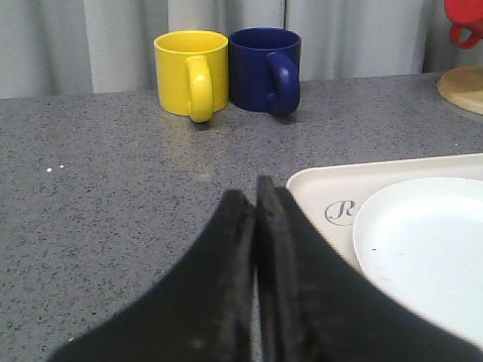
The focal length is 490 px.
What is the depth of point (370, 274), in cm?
35.3
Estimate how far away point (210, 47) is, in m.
0.617
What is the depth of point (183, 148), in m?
0.520
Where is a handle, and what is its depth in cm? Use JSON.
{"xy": [283, 101], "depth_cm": 55.9}
